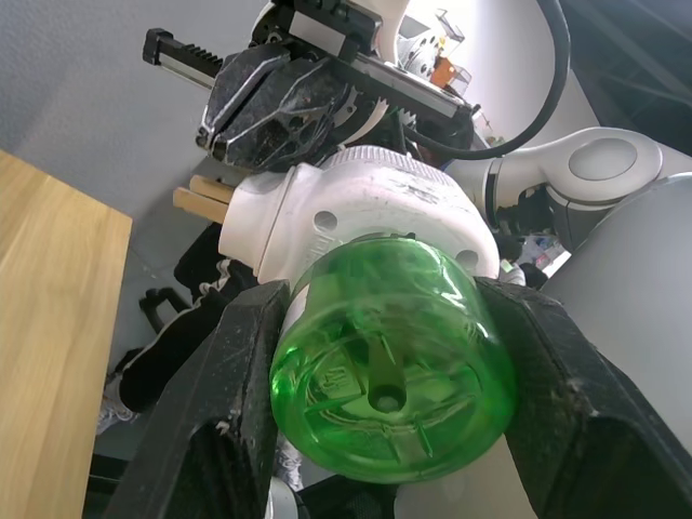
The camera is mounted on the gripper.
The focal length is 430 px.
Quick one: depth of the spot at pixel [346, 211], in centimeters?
That's 10.4 centimeters.
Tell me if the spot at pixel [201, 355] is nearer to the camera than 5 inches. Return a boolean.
True
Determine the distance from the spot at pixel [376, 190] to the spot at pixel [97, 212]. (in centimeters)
Around 51.5 centimeters, point to point.
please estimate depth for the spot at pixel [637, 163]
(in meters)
It's 0.257 meters away.
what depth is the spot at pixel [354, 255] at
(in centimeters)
Roughly 8.1 centimeters from the viewpoint.
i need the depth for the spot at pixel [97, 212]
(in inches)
It's roughly 20.2 inches from the lens.
